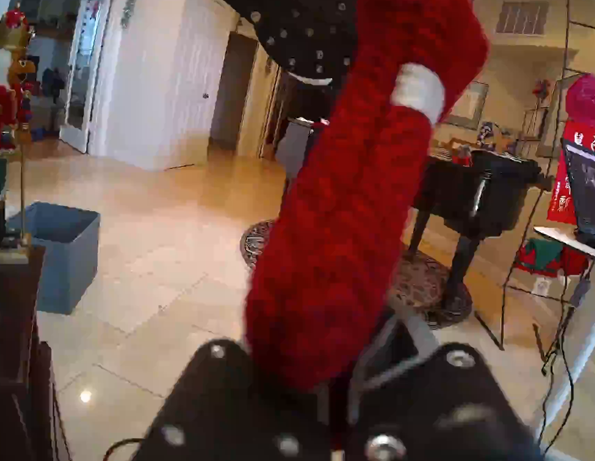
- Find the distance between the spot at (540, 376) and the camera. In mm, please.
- About 1663 millimetres.
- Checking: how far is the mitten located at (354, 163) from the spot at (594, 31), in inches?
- About 134.6 inches.
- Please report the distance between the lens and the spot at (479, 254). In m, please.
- About 3.209 metres.
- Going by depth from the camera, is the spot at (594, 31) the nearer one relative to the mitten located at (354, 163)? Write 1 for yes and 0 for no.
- 0
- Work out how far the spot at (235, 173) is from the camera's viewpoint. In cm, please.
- About 438.3 centimetres.
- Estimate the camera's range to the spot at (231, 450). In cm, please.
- About 6.3 centimetres.
